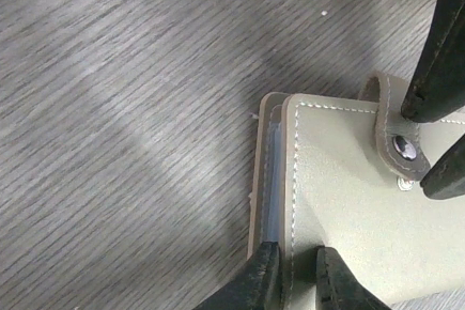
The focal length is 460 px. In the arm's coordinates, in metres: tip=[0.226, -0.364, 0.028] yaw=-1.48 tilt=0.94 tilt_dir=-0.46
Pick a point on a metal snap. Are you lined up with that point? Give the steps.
Metal snap: pixel (401, 148)
Going straight down, the gripper lands at: (273, 246)
Error right in the image ≈ 0.034 m
Error up in the image ≈ 0.034 m
Image right, in the arm's axes = (cos(yaw), sin(yaw)) = (cos(-1.48), sin(-1.48)) = (0.091, -0.996)
Image up, in the arm's axes = (-sin(yaw), cos(yaw)) = (0.996, 0.091)
Move = error right × image right + error up × image up = 0.034 × (0.091, -0.996) + 0.034 × (0.996, 0.091) = (0.037, -0.031) m
Goal = tip + move = (0.226, -0.364) + (0.037, -0.031) = (0.263, -0.395) m
Distance to move = √(0.037² + (-0.031)²) = 0.048 m
Lined up (within 0.02 m)? 0.048 ≥ 0.02, so no
